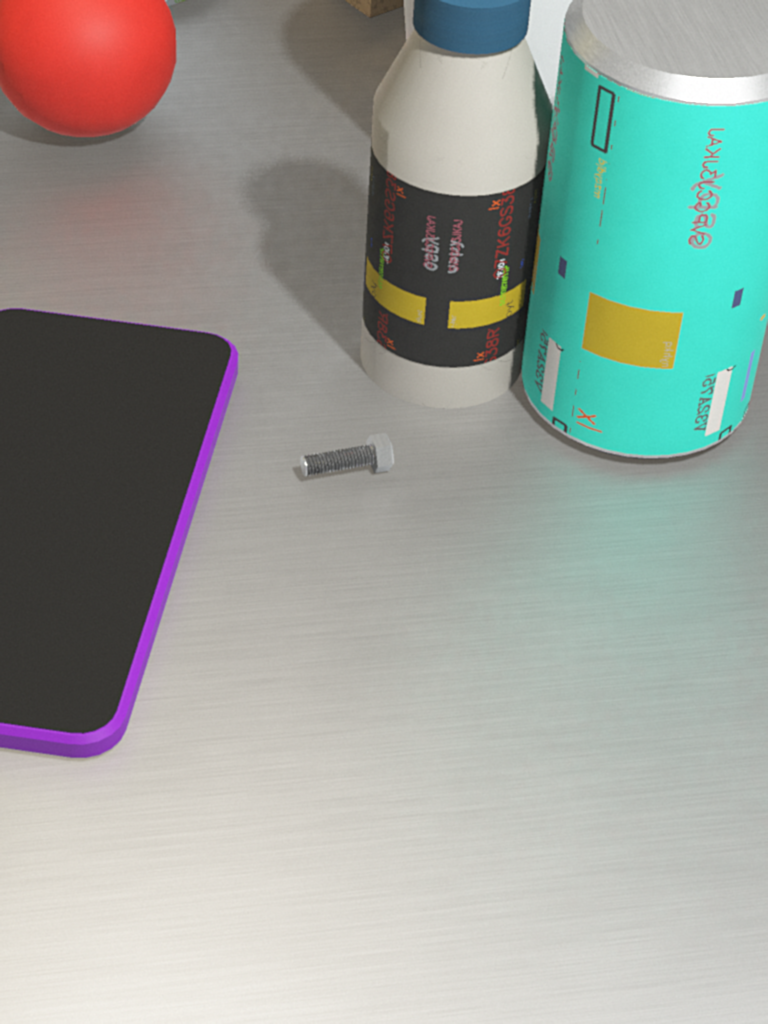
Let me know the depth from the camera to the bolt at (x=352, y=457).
56.0 cm

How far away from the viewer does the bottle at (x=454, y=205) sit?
53.9 cm

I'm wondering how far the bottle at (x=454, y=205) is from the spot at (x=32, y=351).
13.1 cm

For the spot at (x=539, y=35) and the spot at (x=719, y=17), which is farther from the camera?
The spot at (x=539, y=35)

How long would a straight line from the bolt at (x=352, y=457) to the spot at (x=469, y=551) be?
4.3 cm

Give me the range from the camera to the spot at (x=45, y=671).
49.5 cm

